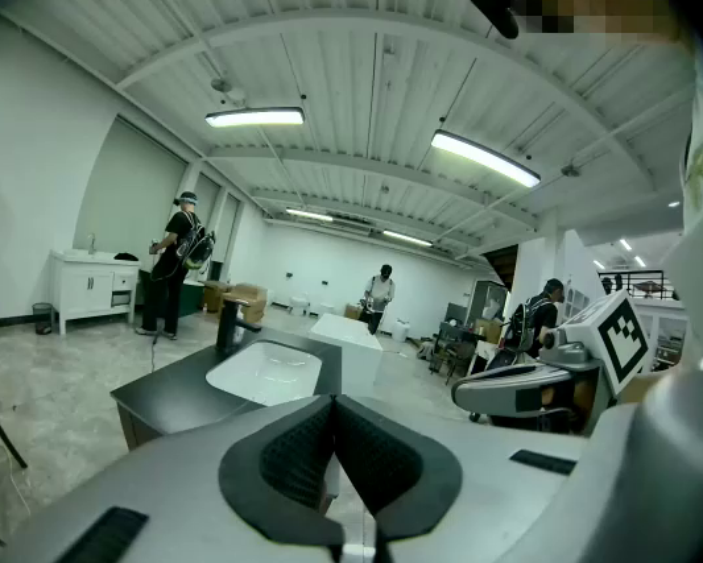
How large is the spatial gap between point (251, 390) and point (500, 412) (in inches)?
29.41

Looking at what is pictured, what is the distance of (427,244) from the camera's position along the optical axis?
5.07 m

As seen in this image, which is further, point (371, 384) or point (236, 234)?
point (236, 234)

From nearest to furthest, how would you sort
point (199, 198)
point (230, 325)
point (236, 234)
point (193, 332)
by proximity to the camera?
point (230, 325) → point (193, 332) → point (199, 198) → point (236, 234)

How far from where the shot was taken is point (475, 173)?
8.123 ft

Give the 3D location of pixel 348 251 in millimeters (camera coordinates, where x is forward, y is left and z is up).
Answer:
(5426, 68, 832)

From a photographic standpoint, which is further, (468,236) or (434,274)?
(434,274)

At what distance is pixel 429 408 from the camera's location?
2027 mm

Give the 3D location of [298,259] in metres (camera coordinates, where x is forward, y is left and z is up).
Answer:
(5.382, 1.453, 0.637)

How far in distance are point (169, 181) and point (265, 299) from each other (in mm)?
2871

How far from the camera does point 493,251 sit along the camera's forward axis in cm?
420.5

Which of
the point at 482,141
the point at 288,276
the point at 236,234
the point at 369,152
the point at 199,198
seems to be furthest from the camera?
the point at 288,276

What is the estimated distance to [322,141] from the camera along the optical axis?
2.61 meters

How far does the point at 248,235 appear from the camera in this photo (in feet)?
16.38

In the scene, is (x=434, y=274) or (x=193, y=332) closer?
(x=193, y=332)

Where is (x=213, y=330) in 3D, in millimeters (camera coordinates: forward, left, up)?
(2502, 2063, -709)

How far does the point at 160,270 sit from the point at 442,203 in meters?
4.53

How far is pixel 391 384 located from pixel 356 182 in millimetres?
3523

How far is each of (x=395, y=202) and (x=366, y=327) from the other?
8.937ft

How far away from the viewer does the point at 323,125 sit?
7.440 ft

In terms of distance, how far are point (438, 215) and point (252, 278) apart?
16.922ft

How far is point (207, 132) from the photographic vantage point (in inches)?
91.02

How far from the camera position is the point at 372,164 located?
284.5cm
